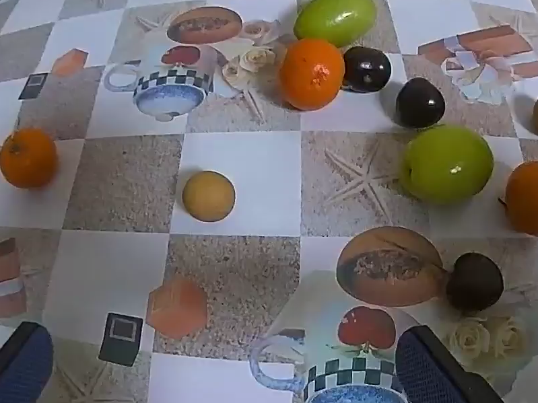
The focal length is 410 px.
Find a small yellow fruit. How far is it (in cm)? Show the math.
Pixel: (207, 194)
Opposite edges: (182, 196), (234, 196)
Size in pixels = 234 - 182 = 52 px
Real size ~ 2.5 cm
Distance = focal length * real size / size in pixels = 410 * 2.5 / 52 = 19.7 cm
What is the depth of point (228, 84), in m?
0.245
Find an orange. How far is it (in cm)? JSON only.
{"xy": [312, 69], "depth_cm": 19.7}
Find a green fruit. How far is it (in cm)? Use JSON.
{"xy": [447, 163], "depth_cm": 16.6}
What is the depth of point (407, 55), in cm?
23.1
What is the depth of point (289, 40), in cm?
25.2
